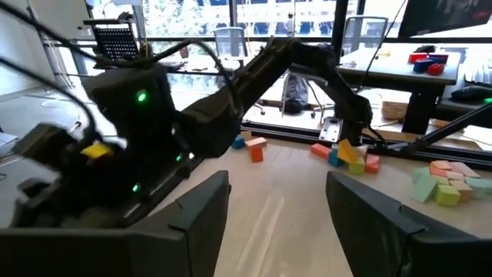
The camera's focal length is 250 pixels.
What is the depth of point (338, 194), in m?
0.090
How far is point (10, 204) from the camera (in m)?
1.886
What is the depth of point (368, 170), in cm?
59.7
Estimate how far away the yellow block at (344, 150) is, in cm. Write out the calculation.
True size ~ 5.8 cm
Endpoints: (338, 143), (354, 162)
Size in the image = sqrt((354 - 338)**2 + (162 - 143)**2) = 25 px
Depth = focal length * true size / size in the image = 250 * 5.8 / 25 = 58.0 cm
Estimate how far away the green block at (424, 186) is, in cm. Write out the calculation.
True size ~ 5.9 cm
Endpoints: (416, 200), (431, 176)
Size in the image = sqrt((431 - 416)**2 + (200 - 176)**2) = 28 px
Depth = focal length * true size / size in the image = 250 * 5.9 / 28 = 52.7 cm
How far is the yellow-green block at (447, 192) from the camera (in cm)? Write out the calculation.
True size ~ 3.8 cm
Endpoints: (446, 204), (448, 185)
Size in the image = sqrt((448 - 446)**2 + (204 - 185)**2) = 19 px
Depth = focal length * true size / size in the image = 250 * 3.8 / 19 = 50.0 cm
